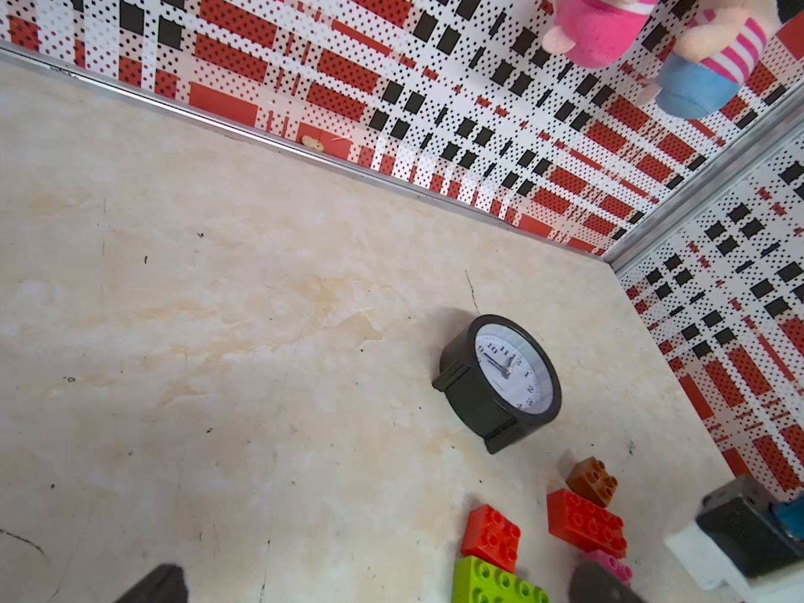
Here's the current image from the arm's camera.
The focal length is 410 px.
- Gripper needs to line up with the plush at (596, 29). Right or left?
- right
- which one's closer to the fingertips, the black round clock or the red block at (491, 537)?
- the red block
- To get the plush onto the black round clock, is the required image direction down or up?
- down
